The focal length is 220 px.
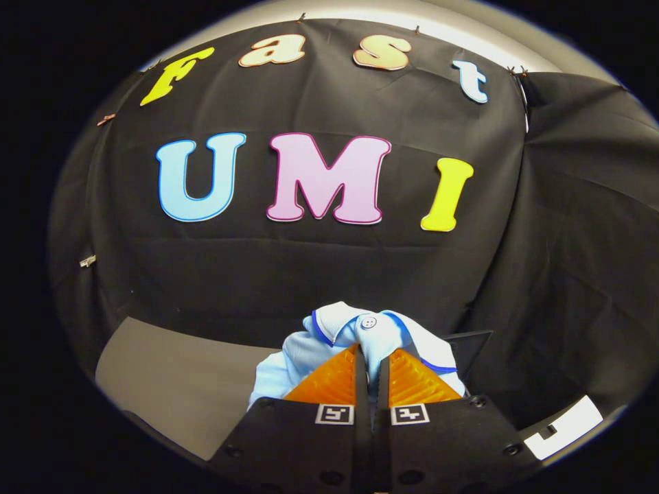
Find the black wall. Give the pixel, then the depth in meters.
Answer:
(343, 267), 0.800 meters

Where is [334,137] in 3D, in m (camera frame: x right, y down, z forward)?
(-0.001, -0.382, 0.614)

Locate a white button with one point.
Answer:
(368, 321)

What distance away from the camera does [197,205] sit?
639mm

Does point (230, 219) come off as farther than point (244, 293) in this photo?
No

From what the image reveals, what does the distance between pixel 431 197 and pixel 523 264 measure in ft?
1.741

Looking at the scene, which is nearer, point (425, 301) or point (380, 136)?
point (380, 136)

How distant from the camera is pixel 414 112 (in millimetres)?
583

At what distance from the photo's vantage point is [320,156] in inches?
25.09

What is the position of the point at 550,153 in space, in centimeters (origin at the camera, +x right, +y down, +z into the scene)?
(86.8, -48.2, 50.1)

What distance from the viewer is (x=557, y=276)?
510mm

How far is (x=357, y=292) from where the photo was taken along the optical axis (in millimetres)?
848

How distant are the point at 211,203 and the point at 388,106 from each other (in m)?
0.661

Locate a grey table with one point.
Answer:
(186, 384)

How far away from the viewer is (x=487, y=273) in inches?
34.73

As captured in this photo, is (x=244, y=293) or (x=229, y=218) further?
(x=244, y=293)

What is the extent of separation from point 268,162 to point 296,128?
0.475 feet

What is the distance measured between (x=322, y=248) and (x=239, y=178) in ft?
1.260

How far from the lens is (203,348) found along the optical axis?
1.765 ft

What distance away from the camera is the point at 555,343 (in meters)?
0.446
